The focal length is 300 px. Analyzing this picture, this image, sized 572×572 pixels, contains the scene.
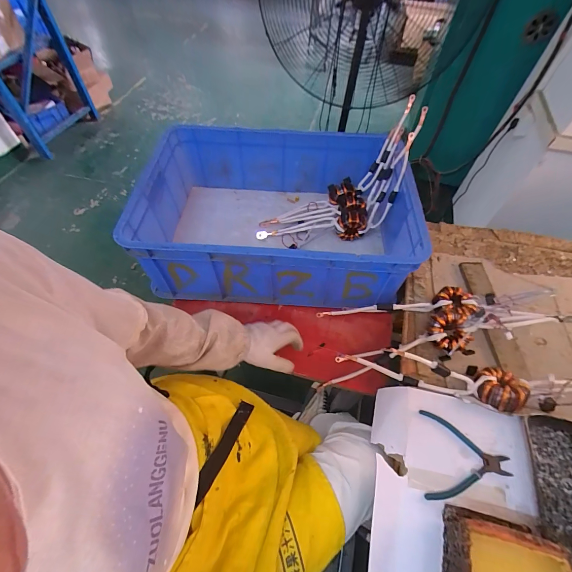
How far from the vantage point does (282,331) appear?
0.600 metres

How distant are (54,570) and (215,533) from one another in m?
0.239

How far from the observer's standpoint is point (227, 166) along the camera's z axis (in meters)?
0.870

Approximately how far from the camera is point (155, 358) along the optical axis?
46.5cm

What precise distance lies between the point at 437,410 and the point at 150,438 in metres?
0.466

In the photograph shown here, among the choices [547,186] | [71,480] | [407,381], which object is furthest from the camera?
[547,186]

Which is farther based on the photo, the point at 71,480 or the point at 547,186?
the point at 547,186

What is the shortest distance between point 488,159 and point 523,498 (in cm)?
142.7

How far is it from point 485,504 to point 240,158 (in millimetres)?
906

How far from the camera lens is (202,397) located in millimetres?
473

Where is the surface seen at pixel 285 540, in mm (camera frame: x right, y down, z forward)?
(-1, 343, 403)

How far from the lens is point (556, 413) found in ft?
1.689

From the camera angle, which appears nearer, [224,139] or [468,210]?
[224,139]

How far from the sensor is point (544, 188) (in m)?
1.183

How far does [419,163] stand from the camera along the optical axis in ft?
5.622

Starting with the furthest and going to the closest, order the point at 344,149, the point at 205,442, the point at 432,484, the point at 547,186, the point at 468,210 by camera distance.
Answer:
the point at 468,210 → the point at 547,186 → the point at 344,149 → the point at 432,484 → the point at 205,442

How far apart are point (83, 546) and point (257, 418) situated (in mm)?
322

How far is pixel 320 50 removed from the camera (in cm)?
123.9

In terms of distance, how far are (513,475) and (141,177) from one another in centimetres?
87.8

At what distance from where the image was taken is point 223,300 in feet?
2.352

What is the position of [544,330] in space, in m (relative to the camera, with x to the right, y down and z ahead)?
(0.555, 0.096, 0.641)

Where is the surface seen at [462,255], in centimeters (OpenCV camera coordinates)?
(44.6, -7.6, 75.5)

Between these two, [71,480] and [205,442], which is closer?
[71,480]
